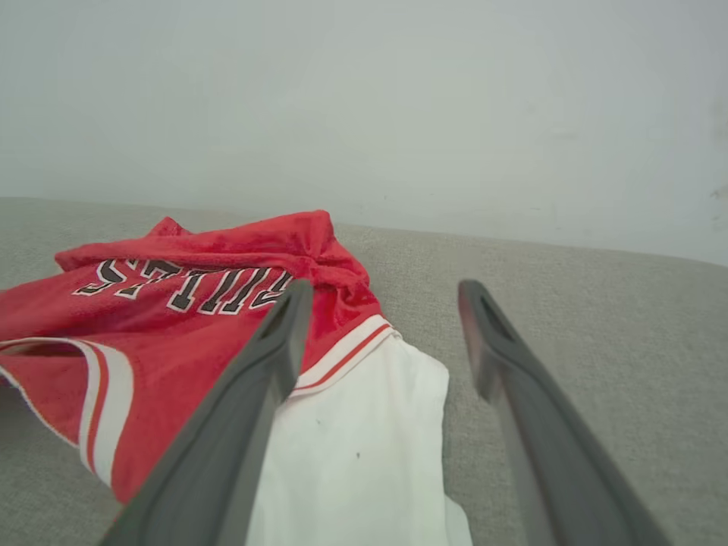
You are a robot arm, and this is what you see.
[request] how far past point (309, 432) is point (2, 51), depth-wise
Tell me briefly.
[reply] Around 37 centimeters, I think.
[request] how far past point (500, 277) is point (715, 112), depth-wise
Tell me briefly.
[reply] Around 8 centimeters, I think.
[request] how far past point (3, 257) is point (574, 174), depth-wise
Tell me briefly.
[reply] Around 11 centimeters, I think.
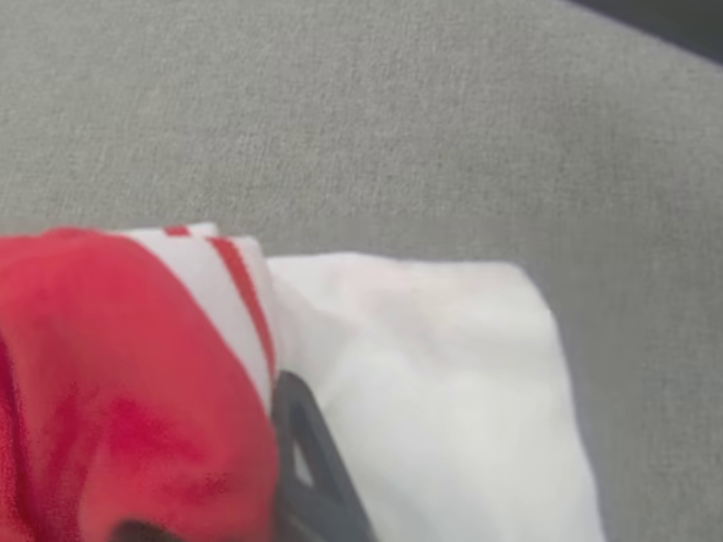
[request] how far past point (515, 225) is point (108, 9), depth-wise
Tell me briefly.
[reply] Around 10 centimeters, I think.
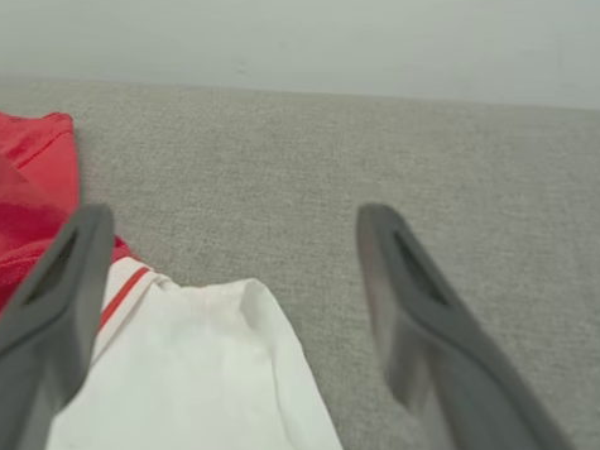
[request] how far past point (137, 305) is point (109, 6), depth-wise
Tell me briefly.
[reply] Around 33 centimeters, I think.
